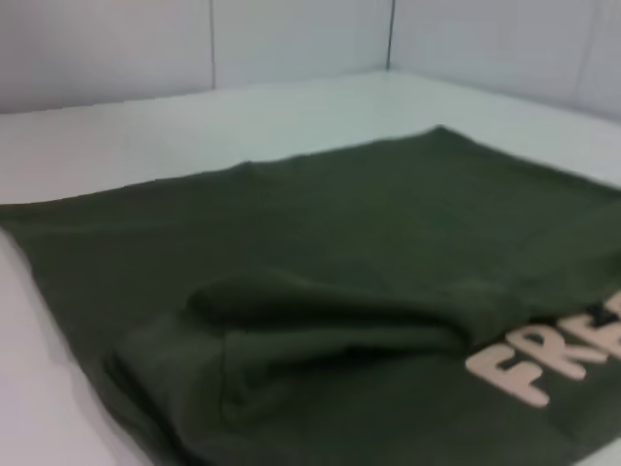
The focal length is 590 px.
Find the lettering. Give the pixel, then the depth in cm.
[544, 358], 33 cm
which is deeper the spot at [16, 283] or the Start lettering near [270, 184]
Not found.
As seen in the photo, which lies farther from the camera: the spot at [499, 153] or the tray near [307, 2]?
Not in frame.
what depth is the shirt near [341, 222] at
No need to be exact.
49 cm.
